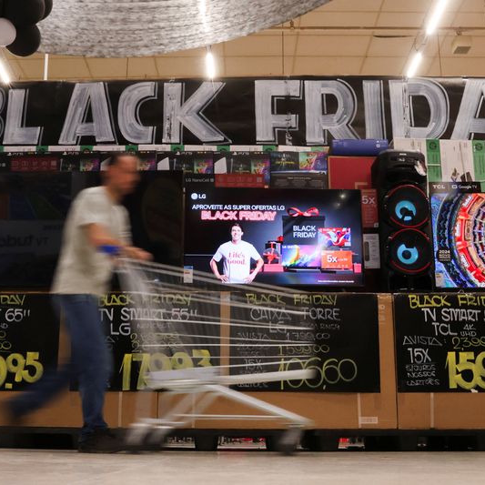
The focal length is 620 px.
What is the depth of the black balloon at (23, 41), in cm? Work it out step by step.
Opposite edges: (6, 46), (39, 46)
Physical size ≈ 21.2 cm
Apparent size = 39 - 6 = 33 px
Depth = focal length × physical size / apparent size = 620 × 21.2 / 33 = 398.3 cm
